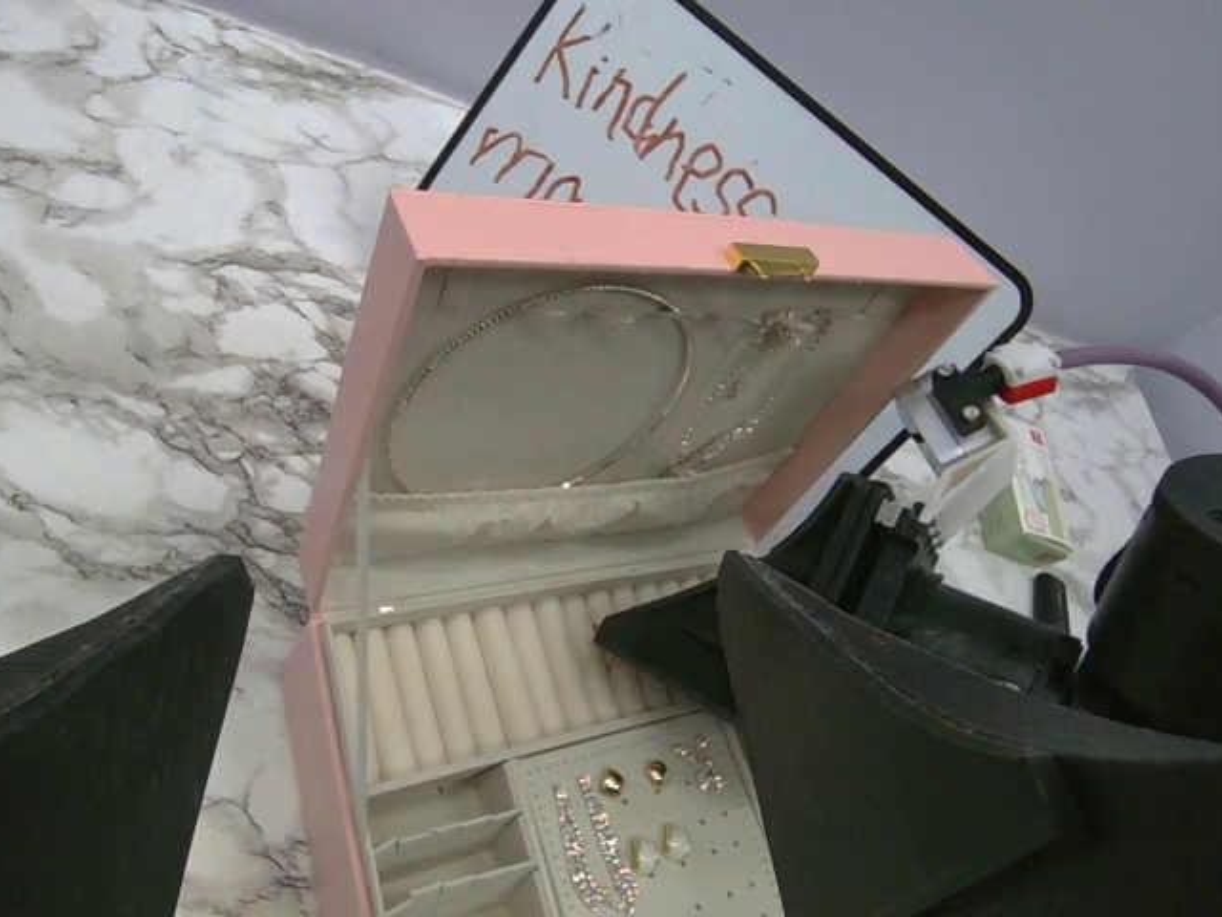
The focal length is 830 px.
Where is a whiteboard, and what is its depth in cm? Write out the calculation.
Position in the image: (634, 113)
Edge pixels: (498, 74), (981, 241)
Span in pixels = sqrt((981 - 498)^2 + (241 - 74)^2) = 511 px
True span: about 26.6 cm
Distance from the camera = focal length * true span / span in pixels = 830 * 26.6 / 511 = 43.2 cm
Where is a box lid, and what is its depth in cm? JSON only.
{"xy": [623, 367], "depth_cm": 29.1}
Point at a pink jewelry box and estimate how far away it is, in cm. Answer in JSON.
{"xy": [571, 344], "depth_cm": 27.0}
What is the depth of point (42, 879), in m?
0.084
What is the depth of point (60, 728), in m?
0.086
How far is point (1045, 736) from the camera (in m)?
0.069
